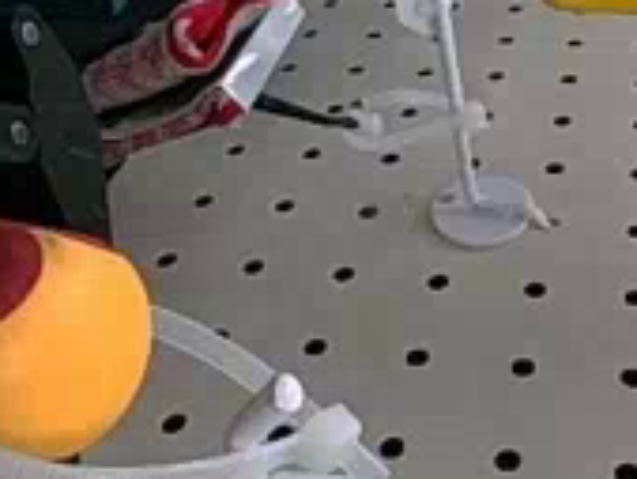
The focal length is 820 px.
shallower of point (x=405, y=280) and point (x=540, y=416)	Point (x=540, y=416).
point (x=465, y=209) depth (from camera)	25.9 cm.
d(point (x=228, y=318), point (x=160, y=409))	3.3 cm.
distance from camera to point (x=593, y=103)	29.5 cm.
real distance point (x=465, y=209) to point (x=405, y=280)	3.4 cm.
